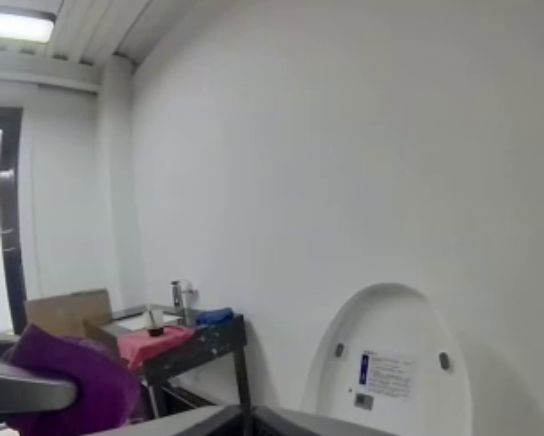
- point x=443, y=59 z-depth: 71.9 cm
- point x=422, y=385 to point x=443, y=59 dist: 91.0 cm
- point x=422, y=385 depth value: 51.5 cm
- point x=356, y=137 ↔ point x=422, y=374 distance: 73.2 cm
